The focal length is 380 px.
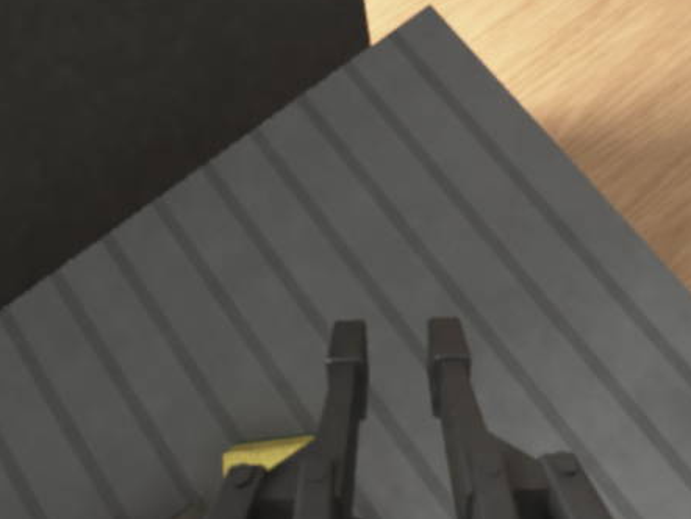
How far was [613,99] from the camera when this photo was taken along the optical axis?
2.889 ft

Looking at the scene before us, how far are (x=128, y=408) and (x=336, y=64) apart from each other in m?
0.517

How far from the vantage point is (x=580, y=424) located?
0.290m

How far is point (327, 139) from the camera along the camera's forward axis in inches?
13.87

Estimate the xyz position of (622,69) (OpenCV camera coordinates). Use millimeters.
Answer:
(729, -500, 884)

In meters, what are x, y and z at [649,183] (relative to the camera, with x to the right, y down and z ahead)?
(0.758, -0.191, 0.845)

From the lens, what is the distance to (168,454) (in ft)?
1.133

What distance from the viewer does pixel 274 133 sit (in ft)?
1.186

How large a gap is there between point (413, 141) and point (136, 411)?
0.330 metres

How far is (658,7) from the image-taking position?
88.3 centimetres

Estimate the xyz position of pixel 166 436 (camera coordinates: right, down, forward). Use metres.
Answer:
(-0.142, 0.143, 0.347)

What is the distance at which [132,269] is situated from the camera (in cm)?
36.9

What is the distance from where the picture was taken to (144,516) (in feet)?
1.126

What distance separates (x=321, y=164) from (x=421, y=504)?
11.55 inches

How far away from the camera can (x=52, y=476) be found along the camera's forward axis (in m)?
0.360
